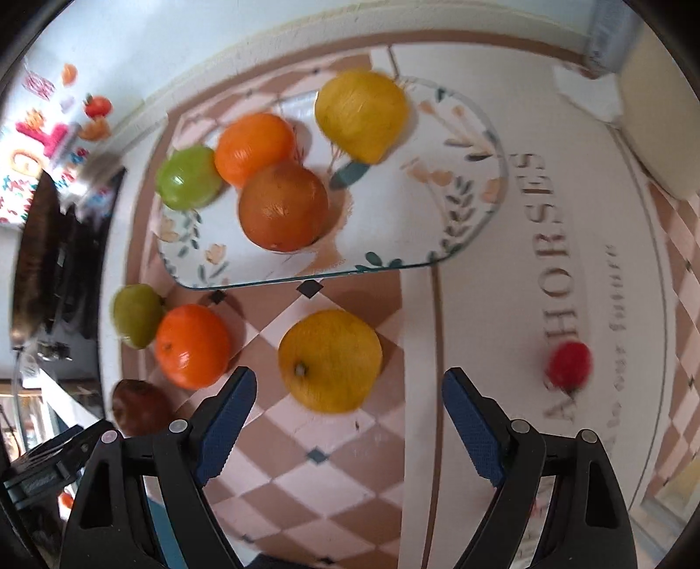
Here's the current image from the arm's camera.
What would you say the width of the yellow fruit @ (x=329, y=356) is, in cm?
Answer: 5.0 cm
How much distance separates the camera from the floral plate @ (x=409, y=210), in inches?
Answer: 6.5 in
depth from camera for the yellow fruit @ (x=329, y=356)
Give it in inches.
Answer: 4.7 in
